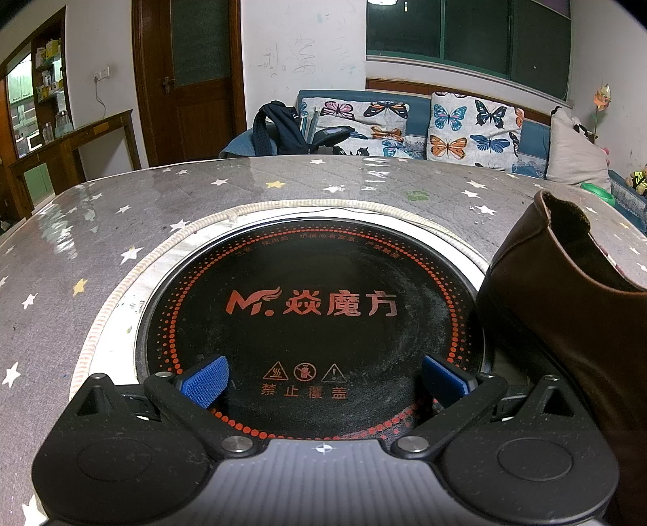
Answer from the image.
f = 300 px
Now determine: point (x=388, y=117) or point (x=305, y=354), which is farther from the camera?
point (x=388, y=117)
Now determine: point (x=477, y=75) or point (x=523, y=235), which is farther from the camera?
point (x=477, y=75)
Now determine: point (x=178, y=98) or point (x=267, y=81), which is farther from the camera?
point (x=178, y=98)
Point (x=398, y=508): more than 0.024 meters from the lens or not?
yes
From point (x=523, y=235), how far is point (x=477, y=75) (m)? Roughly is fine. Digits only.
2.6
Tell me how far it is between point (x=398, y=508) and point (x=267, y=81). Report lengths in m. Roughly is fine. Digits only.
2.0
